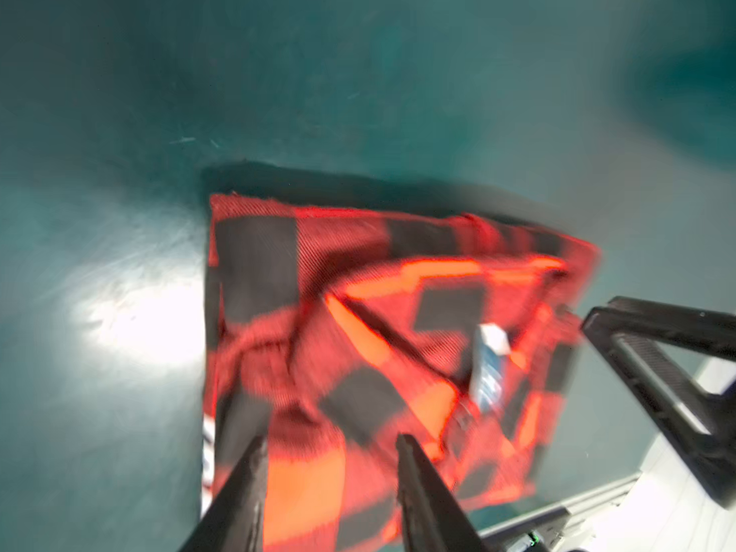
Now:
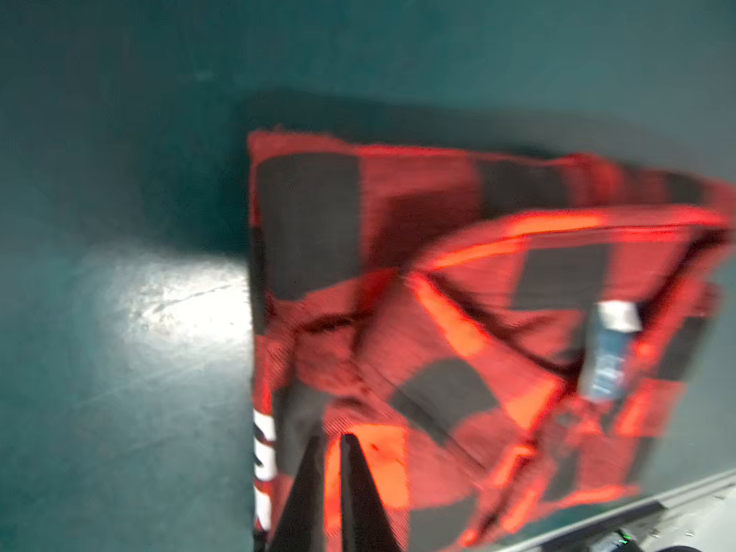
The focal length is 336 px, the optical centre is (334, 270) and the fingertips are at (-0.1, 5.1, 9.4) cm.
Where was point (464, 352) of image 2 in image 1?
[375, 362]
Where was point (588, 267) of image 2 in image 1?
[468, 298]
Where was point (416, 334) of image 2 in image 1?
[335, 347]
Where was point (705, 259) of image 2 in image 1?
[556, 294]
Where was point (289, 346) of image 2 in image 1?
[236, 361]
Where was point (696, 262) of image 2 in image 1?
[549, 296]
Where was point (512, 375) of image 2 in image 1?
[416, 383]
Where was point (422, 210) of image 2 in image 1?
[345, 257]
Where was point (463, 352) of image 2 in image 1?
[374, 362]
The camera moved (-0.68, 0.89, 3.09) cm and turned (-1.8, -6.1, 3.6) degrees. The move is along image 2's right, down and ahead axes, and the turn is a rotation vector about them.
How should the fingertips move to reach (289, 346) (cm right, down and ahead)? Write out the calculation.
Match in image 1: (236, 361)
Lens distortion: small
Corrected for the turn = (236, 361) rotated by (1.8, 6.1, -3.6) degrees = (280, 352)
Disparity in x = 280 − 289 = -9 px, too small to triangulate
Estimated depth ≈ 11.3 cm
Right of the camera ≈ -1.5 cm
Down from the camera ≈ 2.4 cm
Offset = (right, down, depth) − fingertips = (-1.5, 2.4, 11.3) − (-0.1, 5.1, 9.4) = (-1.4, -2.7, 1.9) cm
Is that point where the fingertips would close? no
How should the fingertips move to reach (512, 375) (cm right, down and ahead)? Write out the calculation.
Match in image 1: (416, 383)
Lens distortion: small
Corrected for the turn = (416, 383) rotated by (1.8, 6.1, -3.6) degrees = (461, 368)
Disparity in x = 461 − 512 = -51 px
Pixels from centre = 461 − 334 = 127 px
Depth = (focal length × move right − pixels from centre × move ahead) ÷ disparity = (336 × (-0.68) − 127 × 3.09) ÷ (-51) = (-228.48 − 392.43) ÷ (-51) = -620.91 ÷ (-51) = 12.2 cm
Right of the camera ≈ 6.5 cm
Down from the camera ≈ 3.6 cm
Offset = (right, down, depth) − fingertips = (6.5, 3.6, 12.2) − (-0.1, 5.1, 9.4) = (6.6, -1.5, 2.8) cm
Is that point where the fingertips would close? no
